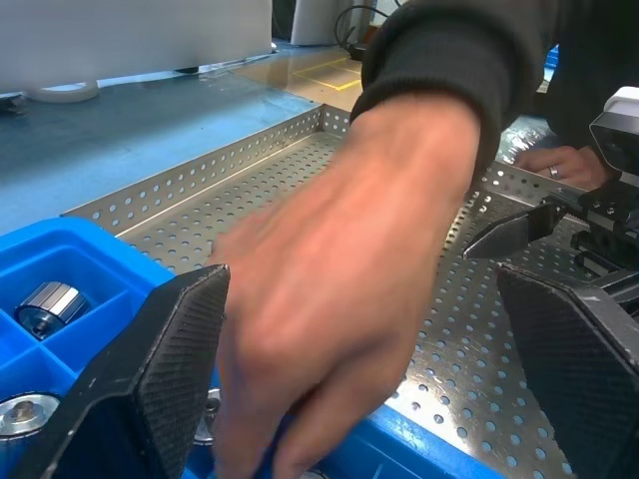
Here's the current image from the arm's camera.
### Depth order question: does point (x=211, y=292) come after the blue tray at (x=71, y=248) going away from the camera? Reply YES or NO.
NO

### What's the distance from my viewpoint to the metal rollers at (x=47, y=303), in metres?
0.216

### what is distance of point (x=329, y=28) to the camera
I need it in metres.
1.016

